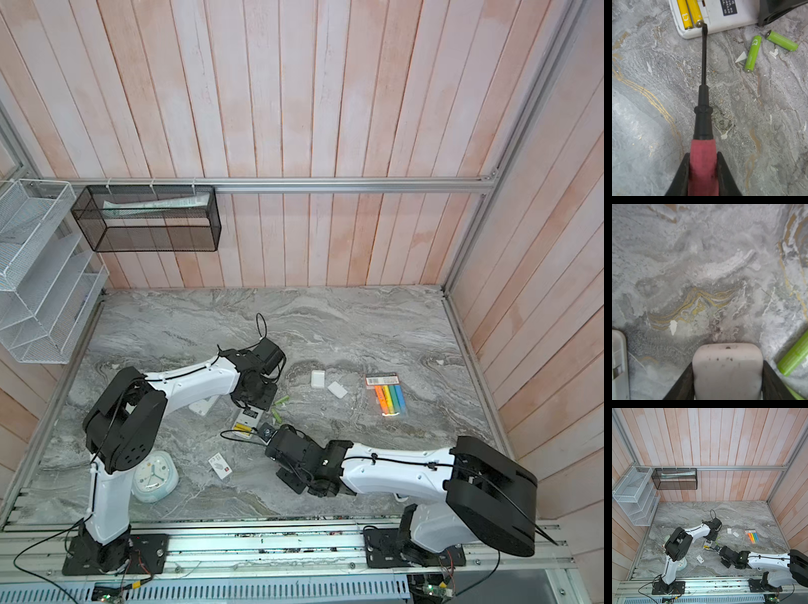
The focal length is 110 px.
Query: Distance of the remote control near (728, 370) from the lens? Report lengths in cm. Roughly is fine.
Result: approximately 8 cm
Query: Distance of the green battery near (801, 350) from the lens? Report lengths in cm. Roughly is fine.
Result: approximately 7 cm
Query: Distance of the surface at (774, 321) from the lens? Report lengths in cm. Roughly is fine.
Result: approximately 8 cm
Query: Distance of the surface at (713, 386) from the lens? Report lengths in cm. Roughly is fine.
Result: approximately 8 cm
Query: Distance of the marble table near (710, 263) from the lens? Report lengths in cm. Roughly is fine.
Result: approximately 9 cm
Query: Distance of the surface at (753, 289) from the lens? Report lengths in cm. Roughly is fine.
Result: approximately 8 cm
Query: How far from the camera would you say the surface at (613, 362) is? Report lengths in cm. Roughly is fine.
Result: approximately 11 cm
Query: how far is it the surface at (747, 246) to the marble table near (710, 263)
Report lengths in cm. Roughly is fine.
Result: approximately 3 cm
